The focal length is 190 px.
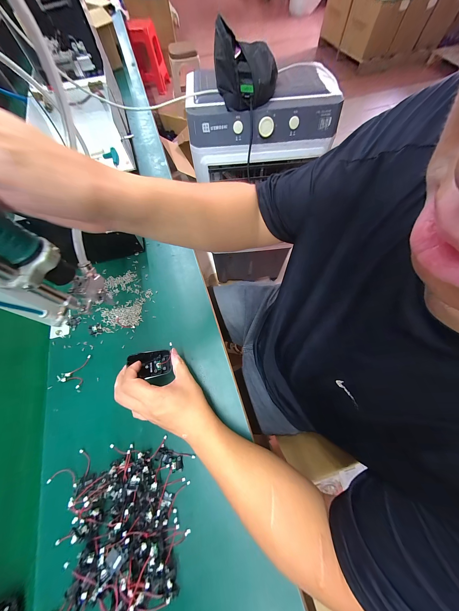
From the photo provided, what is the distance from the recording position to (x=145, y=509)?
27.9 cm

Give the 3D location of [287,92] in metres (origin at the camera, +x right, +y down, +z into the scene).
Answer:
(0.156, -0.575, 0.522)

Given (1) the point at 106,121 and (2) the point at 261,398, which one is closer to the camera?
(2) the point at 261,398

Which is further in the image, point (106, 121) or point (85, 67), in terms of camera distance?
point (106, 121)

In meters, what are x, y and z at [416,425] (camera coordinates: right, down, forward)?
(0.181, 0.117, 0.187)

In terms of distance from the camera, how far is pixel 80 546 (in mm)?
275

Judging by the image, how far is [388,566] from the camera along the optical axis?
0.182m

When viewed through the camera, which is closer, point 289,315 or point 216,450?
point 216,450

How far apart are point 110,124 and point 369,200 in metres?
0.820

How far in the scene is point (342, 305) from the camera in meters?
0.269

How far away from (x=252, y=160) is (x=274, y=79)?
18.2 centimetres

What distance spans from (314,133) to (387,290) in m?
0.557

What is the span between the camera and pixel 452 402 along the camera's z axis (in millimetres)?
162

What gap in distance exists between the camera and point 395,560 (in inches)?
7.08

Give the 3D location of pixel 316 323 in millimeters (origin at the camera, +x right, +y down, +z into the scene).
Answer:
(145, 30, 324)

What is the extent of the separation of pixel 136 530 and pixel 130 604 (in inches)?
2.39

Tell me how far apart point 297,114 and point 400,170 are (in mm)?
471

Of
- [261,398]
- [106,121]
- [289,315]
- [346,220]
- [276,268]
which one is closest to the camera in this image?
[346,220]

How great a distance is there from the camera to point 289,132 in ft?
1.710

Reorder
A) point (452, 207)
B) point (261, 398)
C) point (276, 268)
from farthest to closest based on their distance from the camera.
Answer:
1. point (276, 268)
2. point (261, 398)
3. point (452, 207)

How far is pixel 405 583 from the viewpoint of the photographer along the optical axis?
0.171 metres

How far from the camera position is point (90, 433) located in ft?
1.115

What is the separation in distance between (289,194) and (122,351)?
417 mm
